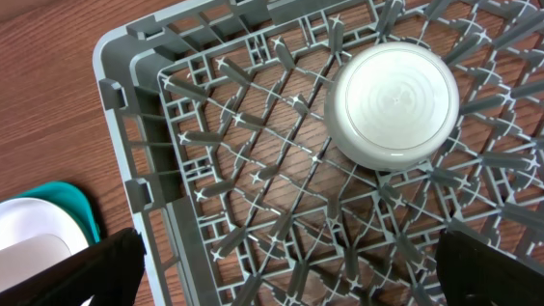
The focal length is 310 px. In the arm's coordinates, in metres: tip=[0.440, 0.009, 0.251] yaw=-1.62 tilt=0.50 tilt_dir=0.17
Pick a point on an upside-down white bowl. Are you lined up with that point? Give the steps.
Upside-down white bowl: at (394, 103)
Where the gripper would land: (318, 176)
Gap right in the picture ≈ 0.065 m
Gap up in the picture ≈ 0.066 m
Picture right, in the arm's axes = (cos(yaw), sin(yaw)) = (cos(-1.62), sin(-1.62)) = (-0.049, -0.999)
Picture up, in the arm's axes = (-sin(yaw), cos(yaw)) = (0.999, -0.049)
Move = gap right × picture right + gap up × picture up = 0.065 × (-0.049, -0.999) + 0.066 × (0.999, -0.049) = (0.063, -0.068) m
New position = tip + move = (0.440, 0.009) + (0.063, -0.068) = (0.503, -0.059) m
Distance to move = √(0.063² + (-0.068)²) = 0.093 m
Lined up (within 0.02 m)? 0.093 ≥ 0.02, so no
